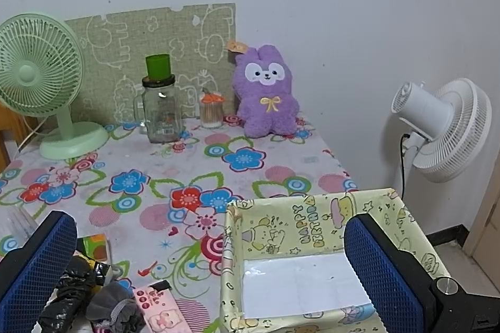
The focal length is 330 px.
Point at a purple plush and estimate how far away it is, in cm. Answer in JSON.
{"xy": [269, 108], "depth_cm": 68.0}
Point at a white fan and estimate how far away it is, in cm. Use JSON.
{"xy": [450, 122], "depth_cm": 64.5}
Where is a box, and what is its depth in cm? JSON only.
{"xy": [289, 229], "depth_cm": 33.8}
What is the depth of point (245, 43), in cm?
77.0
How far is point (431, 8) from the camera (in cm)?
73.9
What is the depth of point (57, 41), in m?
0.540
